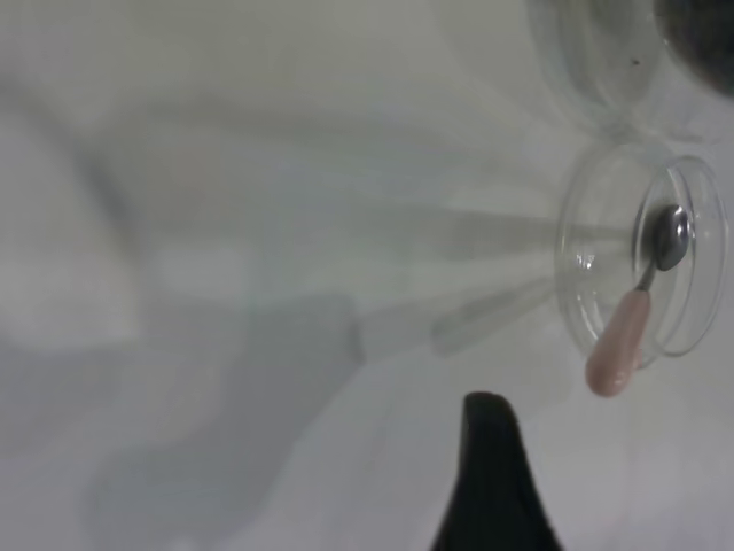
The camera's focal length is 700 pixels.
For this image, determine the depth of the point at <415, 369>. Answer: 211 millimetres.
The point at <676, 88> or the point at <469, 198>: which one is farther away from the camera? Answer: The point at <676, 88>.
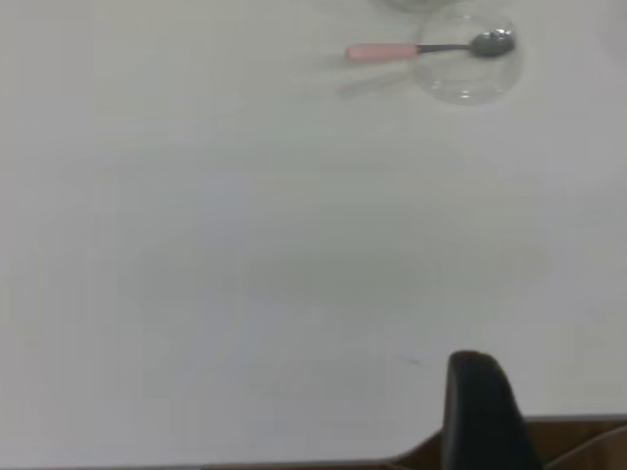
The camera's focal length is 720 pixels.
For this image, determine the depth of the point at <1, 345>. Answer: 483 millimetres.
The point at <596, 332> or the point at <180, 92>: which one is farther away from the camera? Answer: The point at <180, 92>.
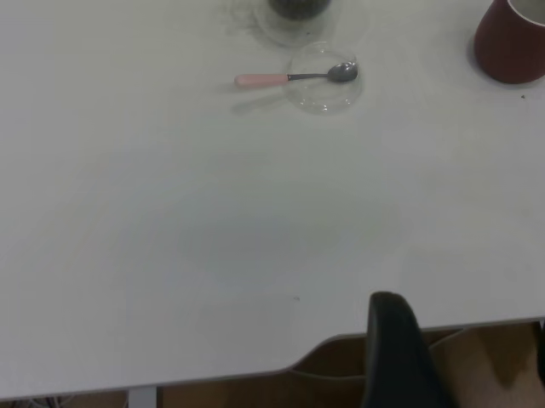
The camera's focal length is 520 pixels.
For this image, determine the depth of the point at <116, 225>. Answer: 499 millimetres.
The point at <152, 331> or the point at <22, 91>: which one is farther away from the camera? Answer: The point at <22, 91>.
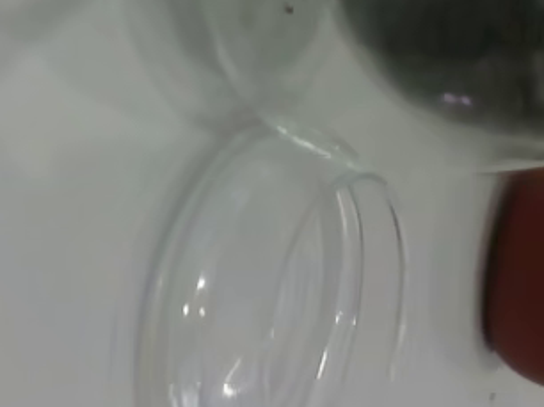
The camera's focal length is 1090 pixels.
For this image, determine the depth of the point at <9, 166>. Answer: 186 millimetres.
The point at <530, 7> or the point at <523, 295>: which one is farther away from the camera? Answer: The point at <523, 295>.
